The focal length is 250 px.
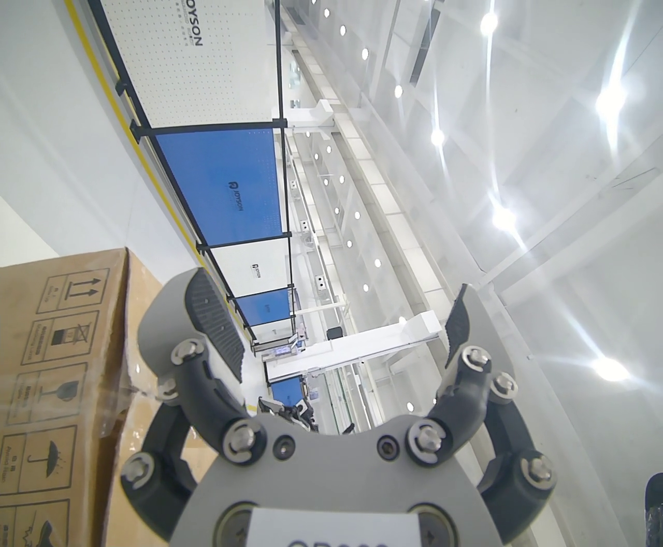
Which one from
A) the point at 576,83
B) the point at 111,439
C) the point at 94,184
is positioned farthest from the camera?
the point at 576,83

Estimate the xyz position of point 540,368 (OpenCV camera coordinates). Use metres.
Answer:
(5.814, 2.748, 6.849)

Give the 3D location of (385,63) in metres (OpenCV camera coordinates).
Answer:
(1.803, -8.155, 9.263)

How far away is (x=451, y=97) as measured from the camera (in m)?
7.66

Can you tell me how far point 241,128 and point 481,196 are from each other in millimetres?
7698

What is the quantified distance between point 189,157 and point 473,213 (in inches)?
319.71

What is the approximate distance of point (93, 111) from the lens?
4.304ft

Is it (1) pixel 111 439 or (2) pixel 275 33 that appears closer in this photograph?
(1) pixel 111 439

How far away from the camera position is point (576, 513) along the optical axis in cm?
598.9

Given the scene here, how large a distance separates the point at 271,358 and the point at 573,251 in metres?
8.39

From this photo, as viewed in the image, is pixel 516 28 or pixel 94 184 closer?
pixel 94 184

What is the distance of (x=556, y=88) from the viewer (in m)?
5.22

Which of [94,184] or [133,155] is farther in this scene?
[133,155]

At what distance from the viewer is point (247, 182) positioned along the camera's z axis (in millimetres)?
2482

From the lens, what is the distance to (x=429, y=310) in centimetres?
796.3

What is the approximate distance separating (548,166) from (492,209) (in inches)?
68.10

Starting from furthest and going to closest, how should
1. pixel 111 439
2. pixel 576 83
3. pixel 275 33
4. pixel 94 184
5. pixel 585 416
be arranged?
pixel 585 416 → pixel 576 83 → pixel 275 33 → pixel 94 184 → pixel 111 439

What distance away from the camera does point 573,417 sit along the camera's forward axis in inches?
244.49

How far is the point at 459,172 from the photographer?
803.4 cm

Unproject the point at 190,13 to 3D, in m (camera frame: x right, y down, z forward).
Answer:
(-0.897, -1.570, 1.354)

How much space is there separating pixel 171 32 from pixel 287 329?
5.54 metres

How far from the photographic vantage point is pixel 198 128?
1941mm

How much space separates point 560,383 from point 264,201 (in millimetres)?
8775
